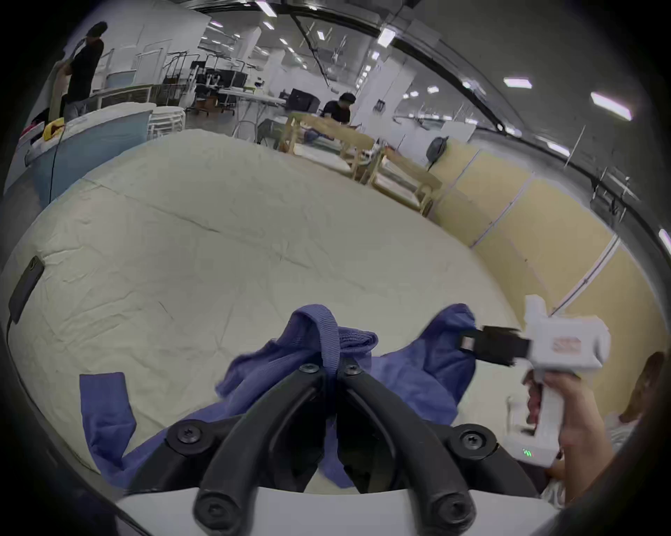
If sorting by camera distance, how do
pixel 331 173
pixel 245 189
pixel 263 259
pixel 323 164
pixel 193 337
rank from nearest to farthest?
pixel 193 337
pixel 263 259
pixel 245 189
pixel 331 173
pixel 323 164

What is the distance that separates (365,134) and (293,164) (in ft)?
1.708

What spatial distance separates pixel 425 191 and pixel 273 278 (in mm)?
1646

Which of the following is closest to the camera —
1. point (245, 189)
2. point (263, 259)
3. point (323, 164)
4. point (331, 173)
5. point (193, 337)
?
point (193, 337)

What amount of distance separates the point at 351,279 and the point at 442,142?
325.1 cm

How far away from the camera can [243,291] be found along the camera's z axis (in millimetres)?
297

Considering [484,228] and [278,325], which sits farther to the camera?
[484,228]

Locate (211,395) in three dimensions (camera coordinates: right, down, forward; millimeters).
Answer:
(-151, 154, 180)

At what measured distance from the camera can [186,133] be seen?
24.27 inches

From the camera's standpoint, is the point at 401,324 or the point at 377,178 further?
the point at 377,178

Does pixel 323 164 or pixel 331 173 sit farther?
pixel 323 164

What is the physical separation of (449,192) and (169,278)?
9.119 ft

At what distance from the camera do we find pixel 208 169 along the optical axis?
484mm

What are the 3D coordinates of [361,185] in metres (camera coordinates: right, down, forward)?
(0.137, -0.435, 0.973)

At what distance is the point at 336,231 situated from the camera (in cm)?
53.3

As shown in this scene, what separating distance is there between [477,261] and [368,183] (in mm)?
987

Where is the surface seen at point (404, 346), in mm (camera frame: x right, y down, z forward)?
(137, 154, 363)

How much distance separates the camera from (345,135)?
0.937 metres

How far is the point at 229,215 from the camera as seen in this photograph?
15.60 inches

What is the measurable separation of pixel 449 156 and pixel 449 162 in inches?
4.73

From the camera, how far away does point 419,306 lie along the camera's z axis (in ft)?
1.548

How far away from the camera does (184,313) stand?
8.93 inches

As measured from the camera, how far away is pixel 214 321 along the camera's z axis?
9.59 inches
